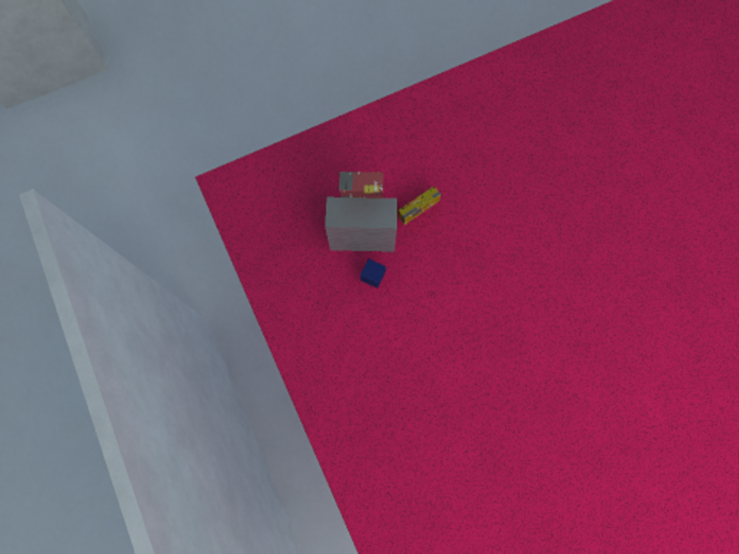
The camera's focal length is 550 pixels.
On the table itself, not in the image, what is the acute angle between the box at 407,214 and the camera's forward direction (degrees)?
roughly 55 deg

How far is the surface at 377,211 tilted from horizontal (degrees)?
roughly 0 deg

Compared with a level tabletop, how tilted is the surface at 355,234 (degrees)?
roughly 89 deg

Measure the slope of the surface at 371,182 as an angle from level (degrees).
roughly 14 deg

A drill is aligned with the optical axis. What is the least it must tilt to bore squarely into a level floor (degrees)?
roughly 17 deg

